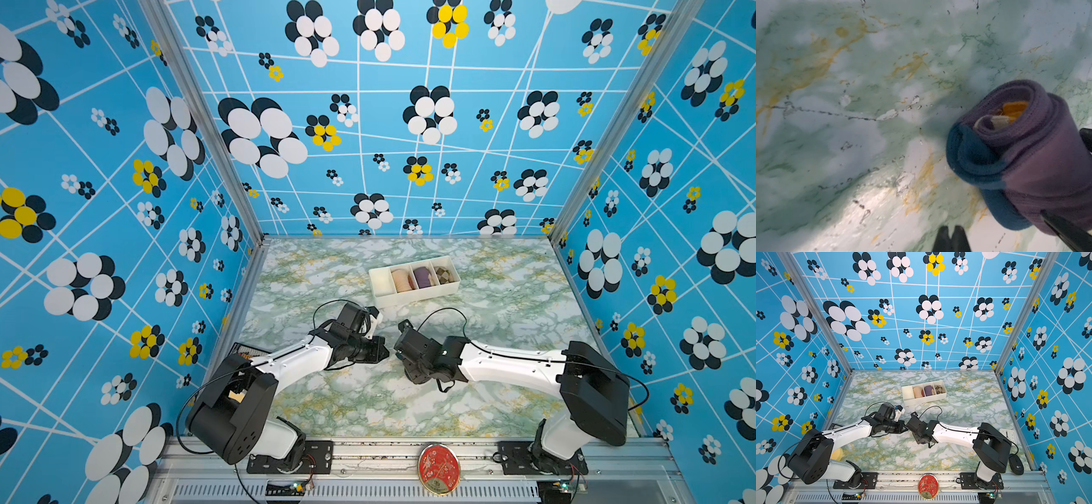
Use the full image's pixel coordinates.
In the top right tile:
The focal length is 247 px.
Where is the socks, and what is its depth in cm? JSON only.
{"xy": [1031, 160], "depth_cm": 11.6}
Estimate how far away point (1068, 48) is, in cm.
22.5
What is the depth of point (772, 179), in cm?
10.1
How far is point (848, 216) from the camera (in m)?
0.12
